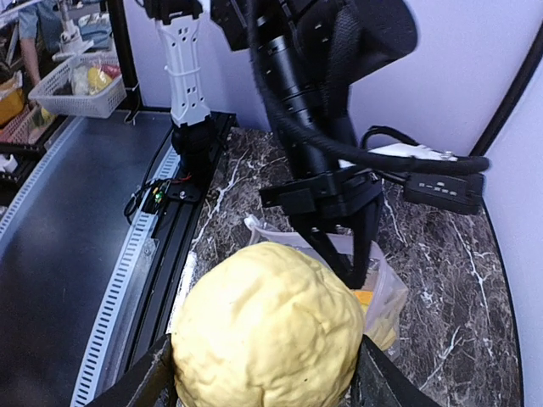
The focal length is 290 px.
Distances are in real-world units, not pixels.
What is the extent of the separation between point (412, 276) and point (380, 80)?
455 millimetres

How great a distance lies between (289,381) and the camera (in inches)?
2.66

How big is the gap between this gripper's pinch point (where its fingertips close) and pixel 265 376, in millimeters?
28

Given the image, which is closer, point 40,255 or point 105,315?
point 105,315

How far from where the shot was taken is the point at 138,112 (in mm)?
757

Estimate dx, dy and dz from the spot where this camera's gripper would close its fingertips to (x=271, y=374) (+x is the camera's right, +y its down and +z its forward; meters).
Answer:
(0.002, -0.008, -0.027)

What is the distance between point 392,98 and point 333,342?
72.1cm

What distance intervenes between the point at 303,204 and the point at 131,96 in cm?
73.2

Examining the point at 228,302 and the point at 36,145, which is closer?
the point at 228,302

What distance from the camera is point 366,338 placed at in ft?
0.282

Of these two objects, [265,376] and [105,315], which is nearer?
[265,376]

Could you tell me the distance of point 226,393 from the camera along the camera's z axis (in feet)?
0.217

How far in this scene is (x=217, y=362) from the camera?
7.0cm

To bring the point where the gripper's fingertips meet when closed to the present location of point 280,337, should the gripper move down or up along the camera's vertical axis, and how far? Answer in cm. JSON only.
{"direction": "up", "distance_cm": 1.8}

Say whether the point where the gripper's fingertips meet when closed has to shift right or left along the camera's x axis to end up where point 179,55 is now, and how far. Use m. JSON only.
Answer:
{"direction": "left", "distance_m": 0.132}

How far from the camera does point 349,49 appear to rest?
12.7cm

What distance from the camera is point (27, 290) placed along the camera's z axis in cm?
42.0

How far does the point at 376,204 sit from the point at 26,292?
2.002 ft

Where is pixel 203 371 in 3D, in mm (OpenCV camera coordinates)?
(-17, 47, 70)

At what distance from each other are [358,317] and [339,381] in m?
0.022

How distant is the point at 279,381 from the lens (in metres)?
0.067

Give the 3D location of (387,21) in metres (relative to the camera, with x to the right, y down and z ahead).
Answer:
(0.066, -0.097, 0.123)

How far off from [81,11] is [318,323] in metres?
1.352

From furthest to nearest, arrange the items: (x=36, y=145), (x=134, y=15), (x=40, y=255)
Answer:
(x=36, y=145) > (x=134, y=15) > (x=40, y=255)

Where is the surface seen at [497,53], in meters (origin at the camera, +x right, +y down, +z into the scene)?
(0.569, -0.365, 0.480)

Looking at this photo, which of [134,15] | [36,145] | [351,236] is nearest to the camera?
[351,236]

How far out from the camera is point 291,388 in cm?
6.7
